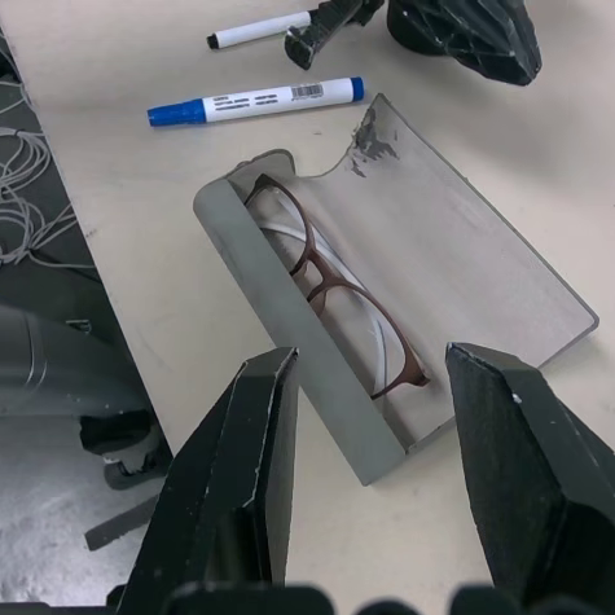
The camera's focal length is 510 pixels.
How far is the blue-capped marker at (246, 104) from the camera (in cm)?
28.2
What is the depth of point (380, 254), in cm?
24.7
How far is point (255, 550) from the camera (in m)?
0.065
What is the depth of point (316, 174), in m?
0.270
